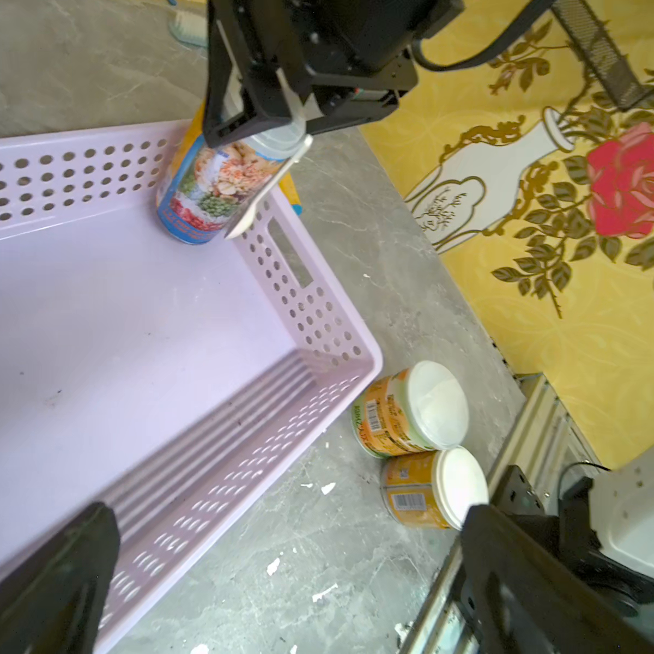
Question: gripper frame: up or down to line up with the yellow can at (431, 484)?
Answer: down

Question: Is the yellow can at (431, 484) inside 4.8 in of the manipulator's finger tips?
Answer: nope

